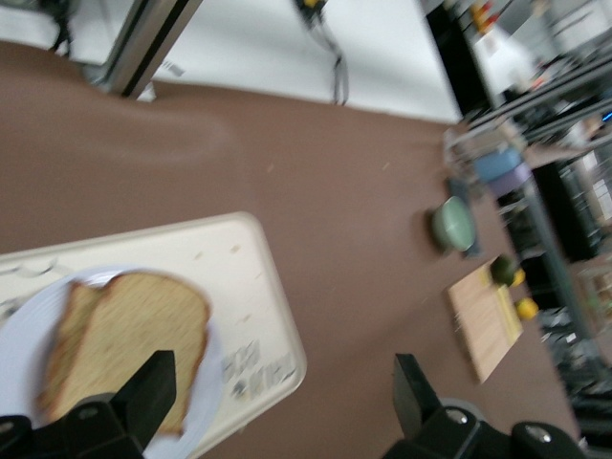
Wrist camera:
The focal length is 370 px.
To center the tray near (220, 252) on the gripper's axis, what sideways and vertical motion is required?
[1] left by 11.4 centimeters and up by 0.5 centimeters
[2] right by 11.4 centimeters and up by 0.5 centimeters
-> [1] left by 11.4 centimeters and up by 0.5 centimeters
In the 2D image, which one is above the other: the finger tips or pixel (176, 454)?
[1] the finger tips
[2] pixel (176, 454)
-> [1] the finger tips
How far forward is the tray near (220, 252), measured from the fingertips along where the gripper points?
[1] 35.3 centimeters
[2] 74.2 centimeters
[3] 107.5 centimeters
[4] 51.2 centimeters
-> [1] 35.3 centimeters
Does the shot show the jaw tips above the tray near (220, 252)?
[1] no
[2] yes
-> [1] no
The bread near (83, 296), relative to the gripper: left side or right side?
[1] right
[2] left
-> [2] left
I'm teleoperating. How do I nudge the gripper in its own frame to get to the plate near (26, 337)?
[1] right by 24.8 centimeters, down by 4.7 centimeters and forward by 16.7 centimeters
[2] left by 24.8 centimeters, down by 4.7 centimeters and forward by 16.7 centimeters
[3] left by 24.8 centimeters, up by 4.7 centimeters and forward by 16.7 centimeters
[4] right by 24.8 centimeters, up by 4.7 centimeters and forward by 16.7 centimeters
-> [2] left by 24.8 centimeters, down by 4.7 centimeters and forward by 16.7 centimeters
